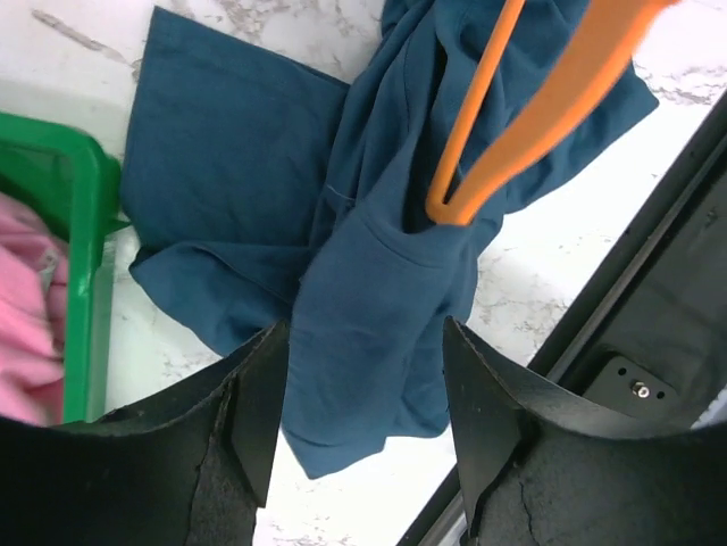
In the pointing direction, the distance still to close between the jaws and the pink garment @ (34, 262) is 0.07 metres.
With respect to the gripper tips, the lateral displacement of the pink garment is 0.17 metres to the left.
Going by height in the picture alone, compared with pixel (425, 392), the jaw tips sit higher.
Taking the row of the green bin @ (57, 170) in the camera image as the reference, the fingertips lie below it.
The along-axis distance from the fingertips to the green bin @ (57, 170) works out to 0.12 metres.
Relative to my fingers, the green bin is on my left.
